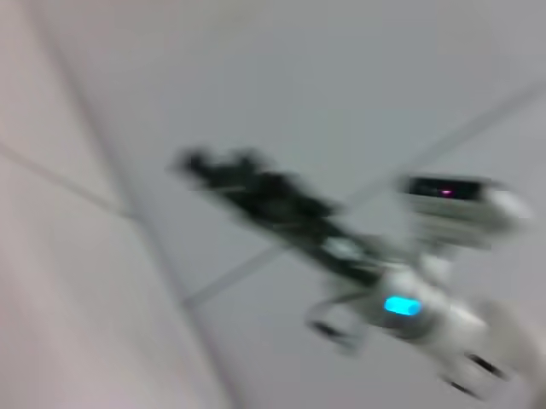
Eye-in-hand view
Operator: Work out how far pixel (134, 106) is from the camera's viewpoint. (in mm) No need to be exact. Leave out the unit.
Robot: 862
Operator: Kindly provide the distance between pixel (256, 360) and pixel (258, 265). (in mm) No need to be exact. Leave out the unit.
Robot: 138
Operator: Estimate the camera's range to pixel (26, 242). (in mm) No need to be exact. Leave out the unit.
Robot: 426
Operator: Give the depth of pixel (256, 360) relative to the camera. (in mm) No need to be exact. Leave out the unit.
Robot: 762
Operator: Is pixel (522, 310) at less than 2000 mm from the camera?
Robot: Yes
Operator: Tell me if pixel (258, 265) is beyond 1000 mm from the camera.
Robot: No
Operator: If I'm looking through this camera, how far away is pixel (198, 313)? (in mm) No need to be exact. Leave out the unit.
Robot: 786
Operator: depth of pixel (473, 267)
(in mm) No need to be exact. Leave out the unit.
Robot: 753
